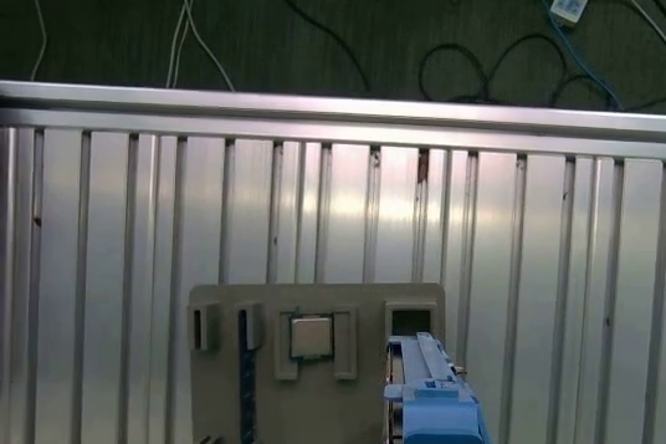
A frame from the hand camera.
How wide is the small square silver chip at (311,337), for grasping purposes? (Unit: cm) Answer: 3.2 cm
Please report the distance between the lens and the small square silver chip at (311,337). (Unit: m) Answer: 0.391 m
